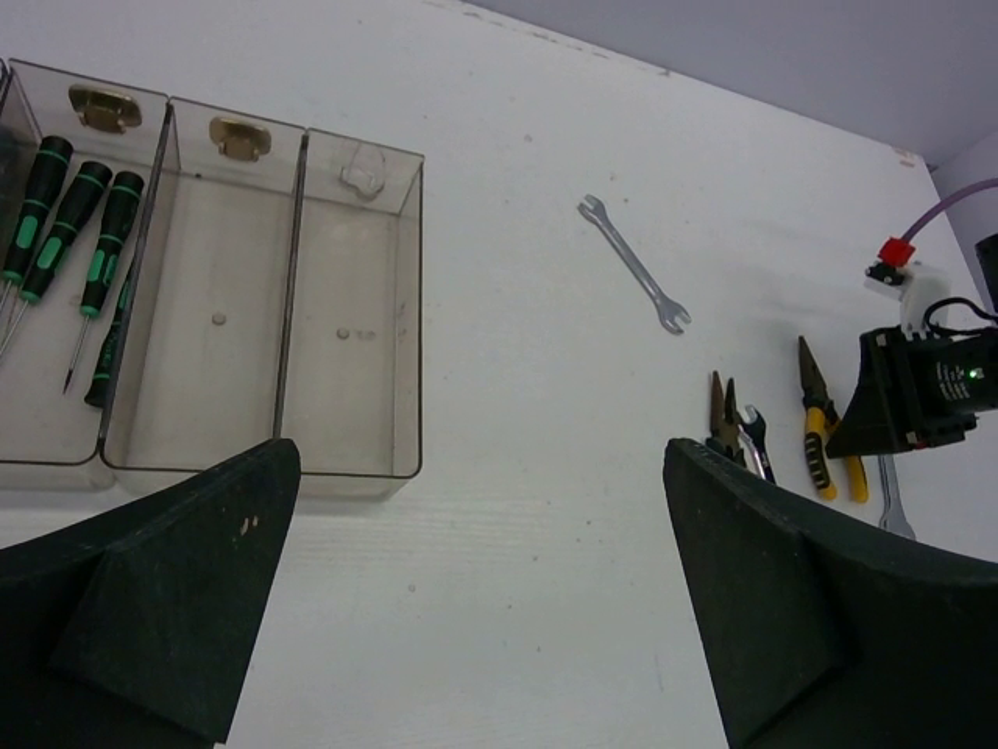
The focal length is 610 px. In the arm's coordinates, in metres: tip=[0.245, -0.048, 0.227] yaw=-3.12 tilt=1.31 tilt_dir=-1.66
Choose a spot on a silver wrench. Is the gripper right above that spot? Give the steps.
Silver wrench: pixel (594, 211)
Going straight down, the gripper lands at: (335, 564)
Error right in the picture ≈ 0.194 m
Error up in the picture ≈ 0.314 m
Picture right, in the arm's axes = (cos(yaw), sin(yaw)) = (cos(-3.12), sin(-3.12)) = (-1.000, -0.022)
Picture up, in the arm's axes = (-sin(yaw), cos(yaw)) = (0.022, -1.000)
Move = error right × picture right + error up × picture up = 0.194 × (-1.000, -0.022) + 0.314 × (0.022, -1.000) = (-0.187, -0.318) m
Goal = tip + move = (0.245, -0.048) + (-0.187, -0.318) = (0.058, -0.366) m
Distance to move = √((-0.187)² + (-0.318)²) = 0.369 m
Lined up (within 0.02 m)? 0.369 ≥ 0.02, so no
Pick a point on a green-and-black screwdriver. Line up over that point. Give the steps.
Green-and-black screwdriver: pixel (127, 191)
Going straight down, the gripper lands at: (335, 564)
Error right in the picture ≈ -0.154 m
Error up in the picture ≈ 0.217 m
Picture right, in the arm's axes = (cos(yaw), sin(yaw)) = (cos(-3.12), sin(-3.12)) = (-1.000, -0.022)
Picture up, in the arm's axes = (-sin(yaw), cos(yaw)) = (0.022, -1.000)
Move = error right × picture right + error up × picture up = -0.154 × (-1.000, -0.022) + 0.217 × (0.022, -1.000) = (0.159, -0.214) m
Goal = tip + move = (0.245, -0.048) + (0.159, -0.214) = (0.404, -0.262) m
Distance to move = √(0.159² + (-0.214)²) = 0.267 m
Lined up before the move (within 0.02 m)? 0.267 ≥ 0.02, so no
